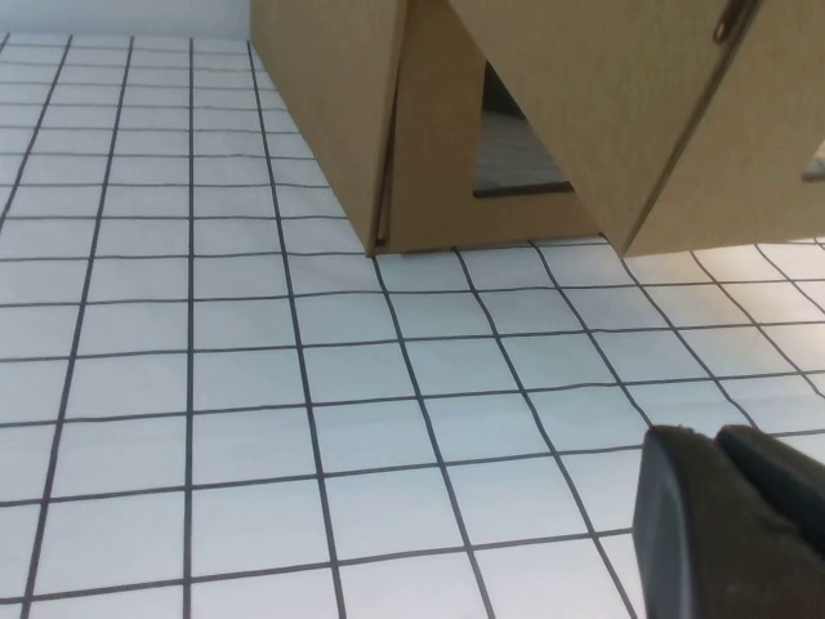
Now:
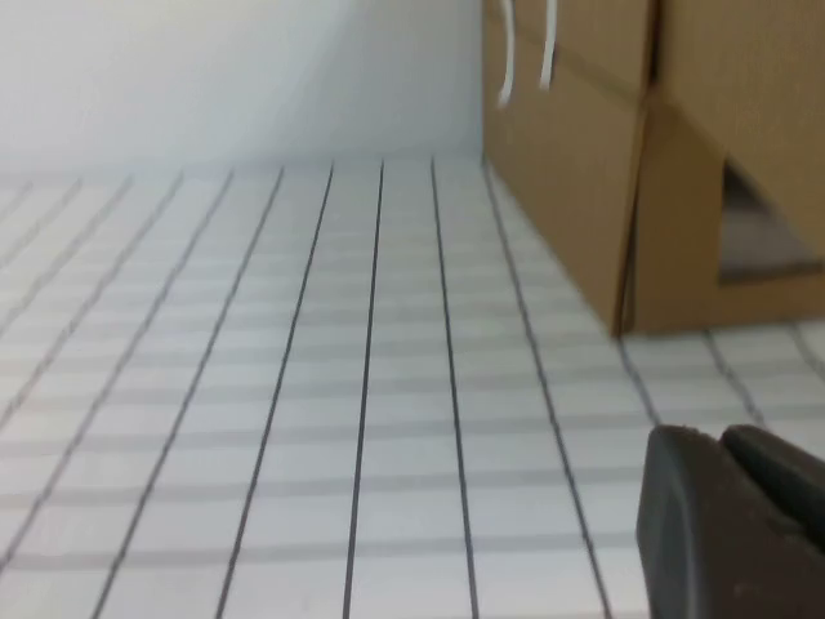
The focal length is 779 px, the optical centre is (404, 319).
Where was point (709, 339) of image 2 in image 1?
[460, 258]
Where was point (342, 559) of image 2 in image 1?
[34, 510]
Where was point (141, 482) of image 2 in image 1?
out of view
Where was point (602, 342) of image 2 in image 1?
[357, 256]
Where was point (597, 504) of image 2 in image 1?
[333, 436]
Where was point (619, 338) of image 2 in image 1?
[374, 253]
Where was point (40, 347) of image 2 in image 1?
out of view
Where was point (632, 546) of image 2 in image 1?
[364, 479]
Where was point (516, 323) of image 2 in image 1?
[268, 232]
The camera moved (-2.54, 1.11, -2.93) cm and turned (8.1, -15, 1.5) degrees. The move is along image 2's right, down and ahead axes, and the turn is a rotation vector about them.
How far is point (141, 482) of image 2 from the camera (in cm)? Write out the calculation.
Same point in image 1: out of view, so can't triangulate
Depth by eye ≈ 34.1 cm
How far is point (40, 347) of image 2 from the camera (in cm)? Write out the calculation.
Same point in image 1: out of view, so can't triangulate
Depth by eye ≈ 44.4 cm
